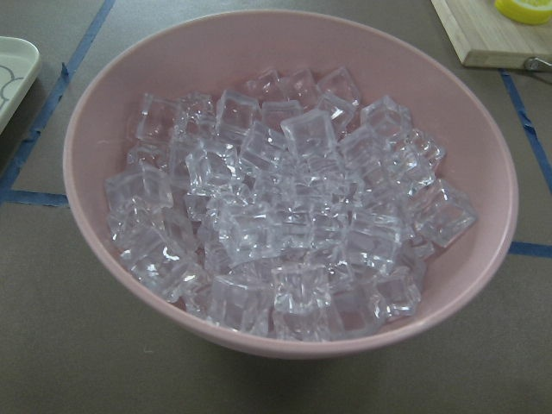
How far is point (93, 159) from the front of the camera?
185 mm

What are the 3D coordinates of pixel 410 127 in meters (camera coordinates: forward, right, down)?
(0.236, 0.079, -0.048)

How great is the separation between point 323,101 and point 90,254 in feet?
0.56

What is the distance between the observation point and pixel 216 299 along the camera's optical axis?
170 mm

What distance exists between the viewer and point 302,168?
0.732 feet

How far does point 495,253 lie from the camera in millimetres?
158

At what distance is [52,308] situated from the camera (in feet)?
0.74

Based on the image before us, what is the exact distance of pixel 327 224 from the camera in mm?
203

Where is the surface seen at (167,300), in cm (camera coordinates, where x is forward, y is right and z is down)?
(16.1, -4.3, 3.7)

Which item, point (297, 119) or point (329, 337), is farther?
point (297, 119)

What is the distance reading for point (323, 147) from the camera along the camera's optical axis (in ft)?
0.76

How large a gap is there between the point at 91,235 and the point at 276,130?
0.13 metres

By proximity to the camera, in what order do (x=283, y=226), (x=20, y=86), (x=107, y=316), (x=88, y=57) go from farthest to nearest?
(x=88, y=57), (x=20, y=86), (x=107, y=316), (x=283, y=226)

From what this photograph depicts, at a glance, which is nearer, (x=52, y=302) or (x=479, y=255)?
(x=479, y=255)

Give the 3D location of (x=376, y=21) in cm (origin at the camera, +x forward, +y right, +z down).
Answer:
(43.0, 10.8, -20.2)

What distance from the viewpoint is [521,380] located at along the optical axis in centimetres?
22.5

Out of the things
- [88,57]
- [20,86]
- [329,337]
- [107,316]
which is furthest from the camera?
[88,57]

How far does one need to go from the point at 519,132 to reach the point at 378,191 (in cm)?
21.2

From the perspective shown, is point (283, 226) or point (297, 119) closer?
point (283, 226)

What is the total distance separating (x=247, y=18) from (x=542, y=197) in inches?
10.00

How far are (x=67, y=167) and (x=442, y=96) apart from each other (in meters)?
0.19

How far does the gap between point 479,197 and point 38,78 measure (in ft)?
1.12

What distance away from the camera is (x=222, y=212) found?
19.8 cm
